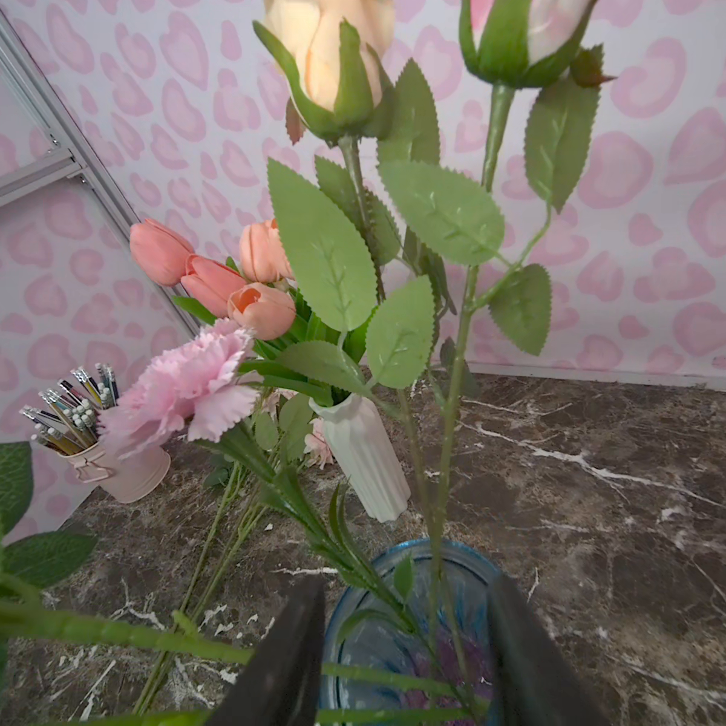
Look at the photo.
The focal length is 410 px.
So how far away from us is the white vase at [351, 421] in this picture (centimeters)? The depth is 38.8 cm.
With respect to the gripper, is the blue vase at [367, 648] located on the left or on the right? Looks like left.
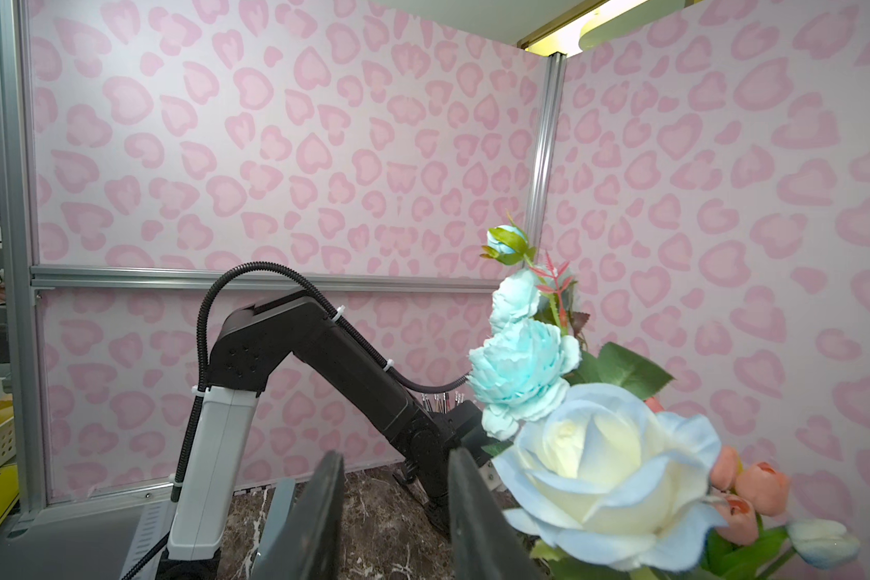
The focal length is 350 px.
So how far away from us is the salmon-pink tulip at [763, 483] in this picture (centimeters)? The depth is 32.0 cm.
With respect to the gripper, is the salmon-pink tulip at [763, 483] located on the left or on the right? Looks like right.
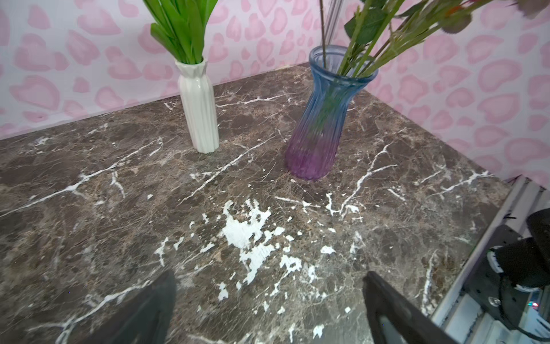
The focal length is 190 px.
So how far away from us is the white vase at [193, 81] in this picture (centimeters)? The depth is 32.2 cm.
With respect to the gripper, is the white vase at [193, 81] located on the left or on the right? Looks like left.
